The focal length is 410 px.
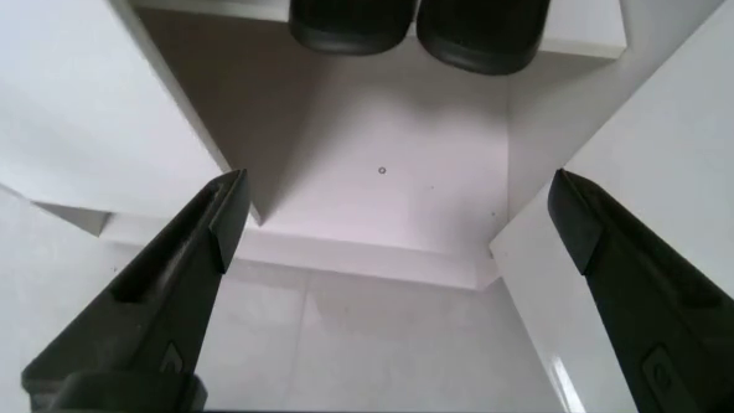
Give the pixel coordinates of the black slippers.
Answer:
(420, 11)

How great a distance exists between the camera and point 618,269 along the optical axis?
9.1 cm

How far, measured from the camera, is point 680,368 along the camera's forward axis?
0.07 meters

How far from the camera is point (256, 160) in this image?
0.43m

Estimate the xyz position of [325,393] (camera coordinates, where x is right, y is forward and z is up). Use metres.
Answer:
(-0.046, 0.453, -0.209)

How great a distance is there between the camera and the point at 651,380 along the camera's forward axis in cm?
8.0

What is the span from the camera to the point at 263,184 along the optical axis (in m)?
0.42

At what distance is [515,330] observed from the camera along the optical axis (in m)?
0.47

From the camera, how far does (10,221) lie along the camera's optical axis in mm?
554

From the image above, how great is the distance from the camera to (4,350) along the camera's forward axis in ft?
1.60

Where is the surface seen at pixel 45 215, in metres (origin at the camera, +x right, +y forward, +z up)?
(-0.438, 0.558, -0.012)
